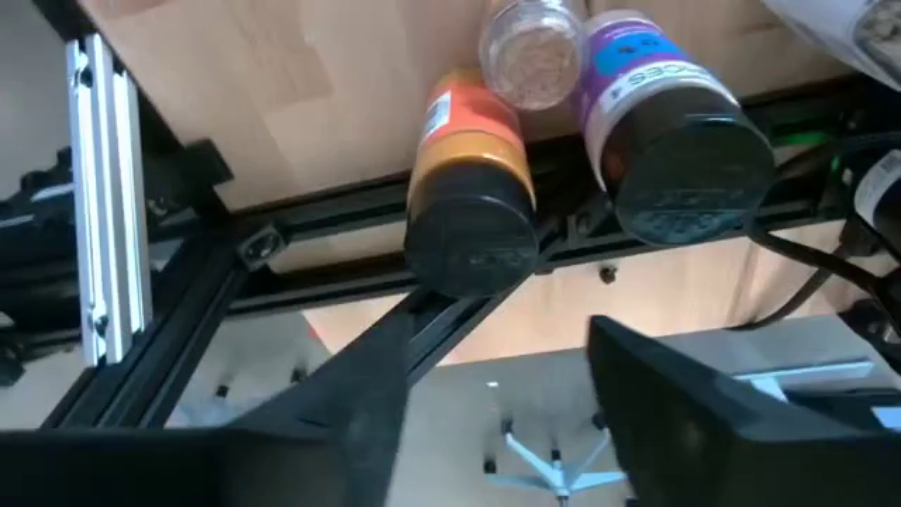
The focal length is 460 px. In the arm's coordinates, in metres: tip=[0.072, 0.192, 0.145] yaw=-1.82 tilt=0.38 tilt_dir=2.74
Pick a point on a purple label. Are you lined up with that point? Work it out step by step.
Purple label: pixel (629, 44)
Where the gripper would land: (503, 204)
Gap right in the image: about 0.045 m
Gap up in the image: about 0.033 m
Image right, in the arm's axes = (cos(yaw), sin(yaw)) = (cos(-1.82), sin(-1.82)) = (-0.247, -0.969)
Image up, in the arm's axes = (-sin(yaw), cos(yaw)) = (0.969, -0.247)
Move = gap right * image right + gap up * image up = 0.045 * (-0.247, -0.969) + 0.033 * (0.969, -0.247) = (0.021, -0.052) m
Target = tip + move = (0.072, 0.192) + (0.021, -0.052) = (0.093, 0.140) m
Distance to move = sqrt(0.021^2 + (-0.052)^2) = 0.056 m
Lined up (within 0.02 m)? 0.056 >= 0.02, so no
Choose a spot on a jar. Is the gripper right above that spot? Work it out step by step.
Jar: pixel (470, 241)
Where the gripper would land: (503, 204)
Gap right in the image: about -0.009 m
Gap up in the image: about -0.012 m
Image right, in the arm's axes = (cos(yaw), sin(yaw)) = (cos(-1.82), sin(-1.82)) = (-0.247, -0.969)
Image up, in the arm's axes = (-sin(yaw), cos(yaw)) = (0.969, -0.247)
Move = gap right * image right + gap up * image up = -0.009 * (-0.247, -0.969) + (-0.012) * (0.969, -0.247) = (-0.009, 0.012) m
Target = tip + move = (0.072, 0.192) + (-0.009, 0.012) = (0.063, 0.204) m
Distance to move = sqrt((-0.009)^2 + 0.012^2) = 0.015 m
Lined up (within 0.02 m)? 0.015 < 0.02, so yes
